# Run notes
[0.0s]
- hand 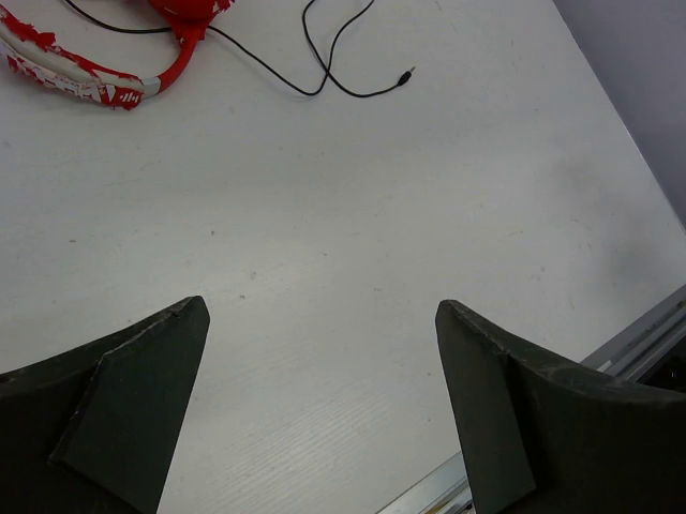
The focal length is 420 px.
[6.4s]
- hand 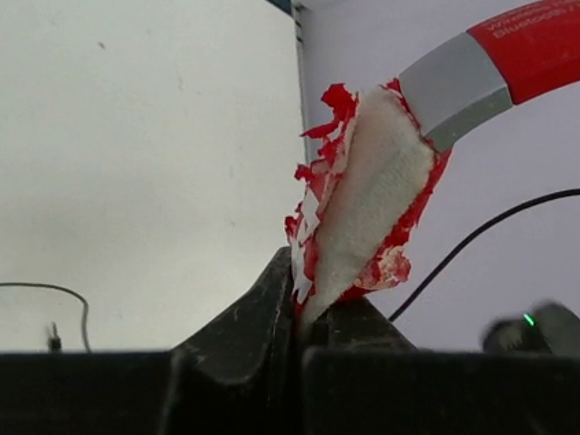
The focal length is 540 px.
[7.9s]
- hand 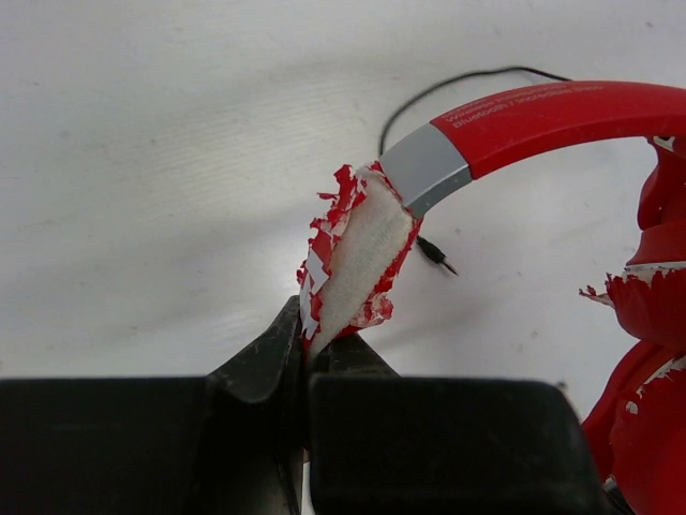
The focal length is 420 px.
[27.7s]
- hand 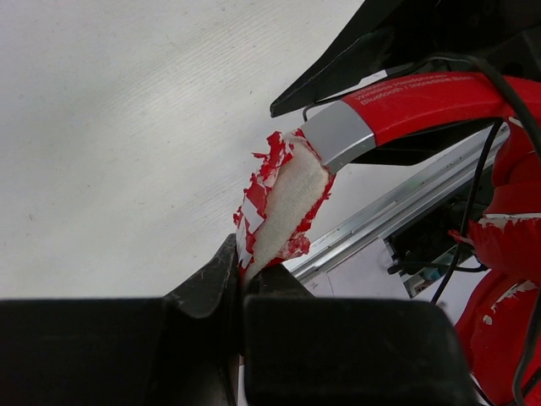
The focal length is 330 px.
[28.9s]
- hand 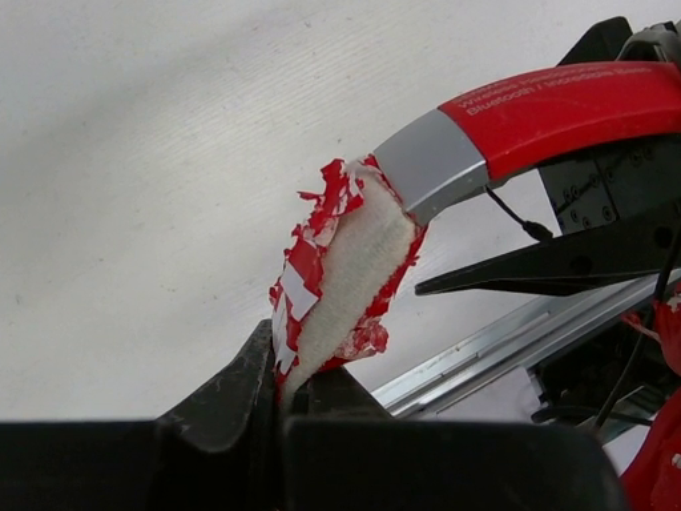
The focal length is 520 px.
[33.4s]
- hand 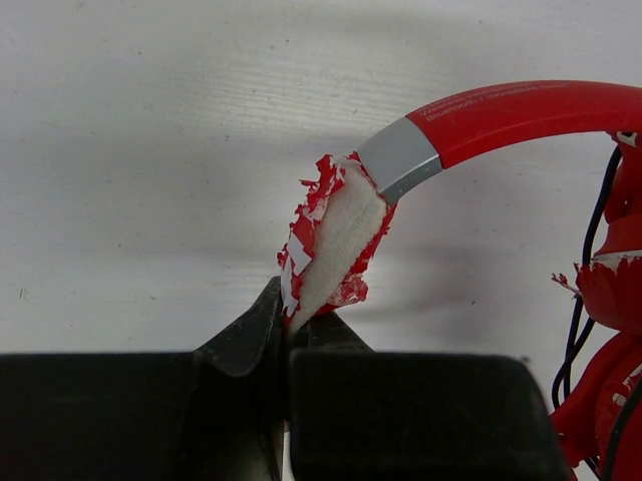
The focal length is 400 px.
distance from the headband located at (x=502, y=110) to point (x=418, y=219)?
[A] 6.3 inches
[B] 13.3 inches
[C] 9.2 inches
A
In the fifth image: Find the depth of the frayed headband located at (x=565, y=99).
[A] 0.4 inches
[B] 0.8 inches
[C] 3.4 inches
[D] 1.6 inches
C
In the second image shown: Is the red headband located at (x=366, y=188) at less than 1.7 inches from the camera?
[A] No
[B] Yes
A
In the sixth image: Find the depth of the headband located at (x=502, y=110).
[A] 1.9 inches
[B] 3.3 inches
B
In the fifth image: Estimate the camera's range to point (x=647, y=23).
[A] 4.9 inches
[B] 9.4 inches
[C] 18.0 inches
C
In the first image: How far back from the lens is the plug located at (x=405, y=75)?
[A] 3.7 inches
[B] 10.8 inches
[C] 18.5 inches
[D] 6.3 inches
C
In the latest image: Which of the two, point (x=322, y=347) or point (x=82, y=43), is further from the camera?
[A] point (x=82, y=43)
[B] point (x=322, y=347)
A
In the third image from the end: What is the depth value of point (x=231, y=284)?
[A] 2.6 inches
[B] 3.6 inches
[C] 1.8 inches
B
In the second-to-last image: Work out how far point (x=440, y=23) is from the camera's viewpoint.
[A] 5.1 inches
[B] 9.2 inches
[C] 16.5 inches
C
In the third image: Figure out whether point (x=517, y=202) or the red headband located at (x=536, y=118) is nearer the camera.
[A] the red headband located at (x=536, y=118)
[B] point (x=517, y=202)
A
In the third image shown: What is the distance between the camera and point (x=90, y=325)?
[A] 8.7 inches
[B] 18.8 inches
A
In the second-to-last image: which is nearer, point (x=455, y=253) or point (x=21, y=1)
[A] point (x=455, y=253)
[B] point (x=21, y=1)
B
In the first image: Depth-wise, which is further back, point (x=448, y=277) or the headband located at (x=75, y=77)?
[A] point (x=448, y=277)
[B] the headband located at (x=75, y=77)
A
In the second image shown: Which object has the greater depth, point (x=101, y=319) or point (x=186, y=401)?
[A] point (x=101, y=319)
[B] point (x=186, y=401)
A
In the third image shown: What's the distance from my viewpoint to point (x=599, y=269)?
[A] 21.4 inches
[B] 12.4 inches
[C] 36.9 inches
B
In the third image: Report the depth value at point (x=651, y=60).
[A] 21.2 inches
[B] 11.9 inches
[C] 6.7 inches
B
